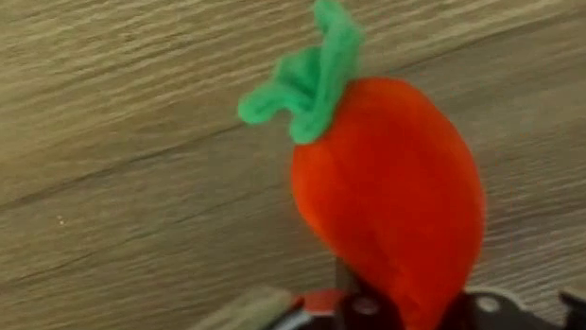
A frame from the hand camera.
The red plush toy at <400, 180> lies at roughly 13.7 cm from the camera.
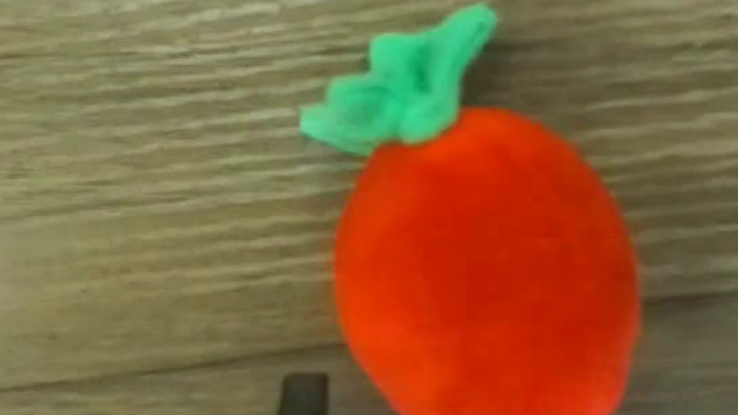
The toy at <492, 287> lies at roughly 17.1 cm from the camera.
